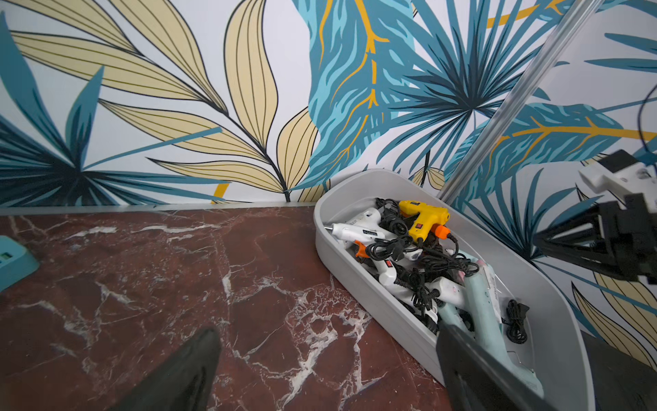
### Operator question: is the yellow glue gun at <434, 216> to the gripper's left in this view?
No

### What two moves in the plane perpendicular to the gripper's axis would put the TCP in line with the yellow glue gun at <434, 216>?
Right 21.9 centimeters, then down 14.5 centimeters

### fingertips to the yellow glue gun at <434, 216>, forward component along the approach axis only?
34.8 centimeters

